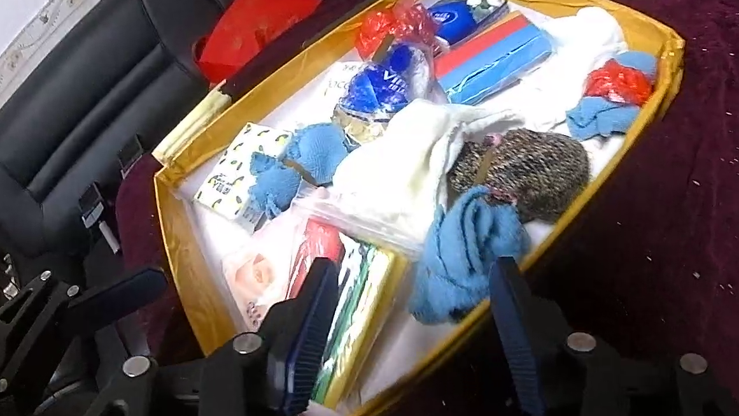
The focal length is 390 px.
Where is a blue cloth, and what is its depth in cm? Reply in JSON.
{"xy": [467, 236], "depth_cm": 15.0}
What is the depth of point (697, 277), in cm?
15.2
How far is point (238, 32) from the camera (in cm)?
80.0
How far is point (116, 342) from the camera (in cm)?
58.3
